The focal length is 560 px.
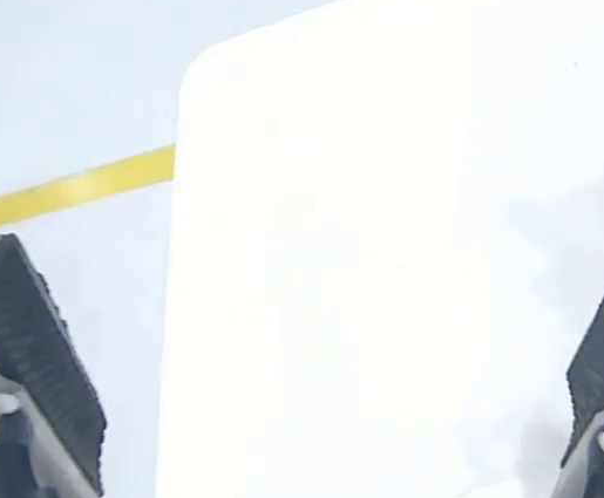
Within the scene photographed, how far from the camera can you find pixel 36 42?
1805 millimetres

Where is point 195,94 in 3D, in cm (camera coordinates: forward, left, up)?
(60.0, 11.3, 16.5)

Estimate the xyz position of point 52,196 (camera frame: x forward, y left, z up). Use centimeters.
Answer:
(156.8, 69.6, 14.7)

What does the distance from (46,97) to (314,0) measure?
0.89 m

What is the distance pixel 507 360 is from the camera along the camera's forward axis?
1.301ft

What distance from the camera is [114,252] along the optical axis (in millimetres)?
1409

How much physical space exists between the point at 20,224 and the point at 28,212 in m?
0.04

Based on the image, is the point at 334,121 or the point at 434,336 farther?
the point at 334,121

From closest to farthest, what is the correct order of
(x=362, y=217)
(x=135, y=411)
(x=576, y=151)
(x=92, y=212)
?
(x=576, y=151)
(x=362, y=217)
(x=135, y=411)
(x=92, y=212)

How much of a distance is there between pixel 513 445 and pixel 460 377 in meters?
0.06

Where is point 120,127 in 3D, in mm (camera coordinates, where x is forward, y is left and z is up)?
(1526, 492, 330)

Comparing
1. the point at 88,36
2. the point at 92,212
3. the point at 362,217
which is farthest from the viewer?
the point at 88,36

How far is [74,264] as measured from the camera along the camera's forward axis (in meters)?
1.46

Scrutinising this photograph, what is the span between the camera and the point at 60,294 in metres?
1.45

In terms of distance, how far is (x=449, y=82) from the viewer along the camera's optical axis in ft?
1.56

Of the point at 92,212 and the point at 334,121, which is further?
the point at 92,212

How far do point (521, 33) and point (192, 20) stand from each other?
4.075 ft

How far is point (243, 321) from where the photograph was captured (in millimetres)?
499

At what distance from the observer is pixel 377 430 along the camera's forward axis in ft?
1.39

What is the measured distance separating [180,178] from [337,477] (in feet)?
1.07

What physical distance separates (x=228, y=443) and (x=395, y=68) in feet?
1.18

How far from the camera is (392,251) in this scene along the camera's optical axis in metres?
0.46

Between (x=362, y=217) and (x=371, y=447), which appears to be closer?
(x=371, y=447)
